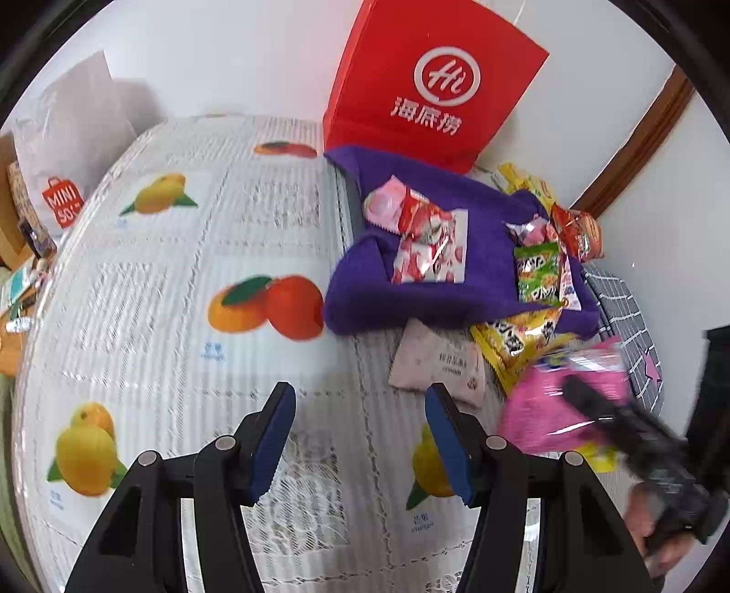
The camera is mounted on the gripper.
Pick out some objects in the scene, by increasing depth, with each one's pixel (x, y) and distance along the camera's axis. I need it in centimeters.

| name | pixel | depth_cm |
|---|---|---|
| purple cloth | [361, 296] | 17.8 |
| pale pink snack packet | [422, 358] | 18.9 |
| yellow snack packet | [510, 345] | 20.6 |
| red snack packet | [420, 220] | 20.7 |
| pink candy packet | [444, 259] | 23.6 |
| pale pink snack packet | [383, 207] | 24.8 |
| green snack packet | [538, 266] | 26.2 |
| pink candy packet | [539, 231] | 29.3 |
| red snack packet | [581, 234] | 38.2 |
| yellow snack packet | [517, 179] | 40.1 |

